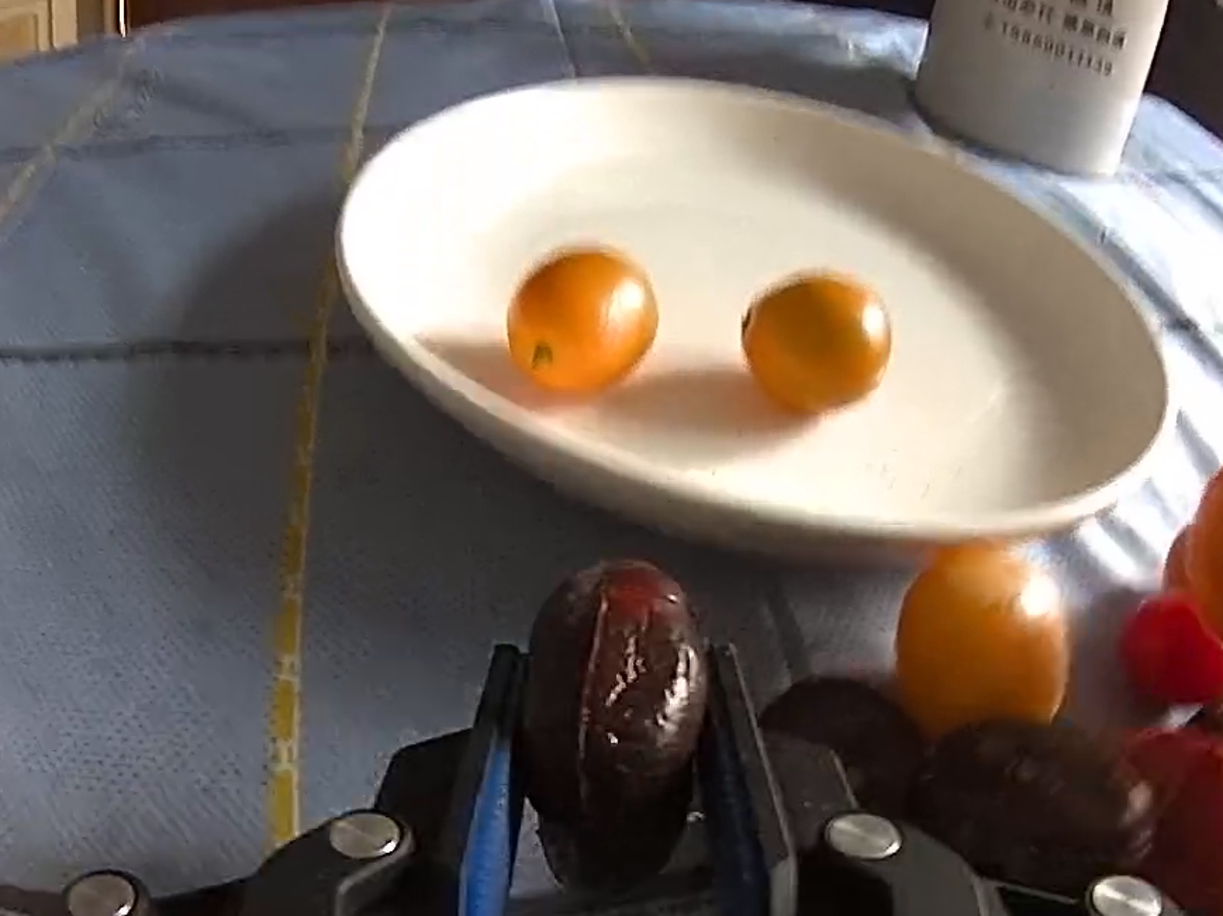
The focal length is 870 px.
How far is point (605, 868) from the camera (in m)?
0.101
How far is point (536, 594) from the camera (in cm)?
18.8
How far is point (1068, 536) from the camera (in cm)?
21.6
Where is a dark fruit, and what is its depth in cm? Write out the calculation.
Pixel: (617, 725)
Edges: (521, 712), (699, 738)
Size in pixels = sqrt((699 - 521)^2 + (738 - 712)^2) = 180 px
Physical size: about 2.2 cm
Depth = focal length * physical size / size in pixels = 870 * 2.2 / 180 = 10.6 cm
